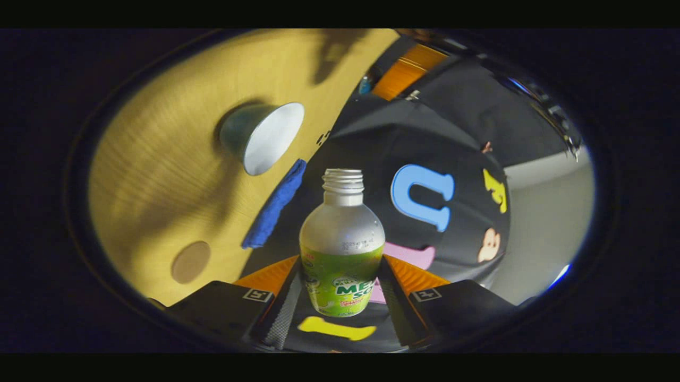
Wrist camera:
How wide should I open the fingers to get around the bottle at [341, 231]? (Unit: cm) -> 5.8 cm.
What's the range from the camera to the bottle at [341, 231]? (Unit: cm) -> 10.7 cm.
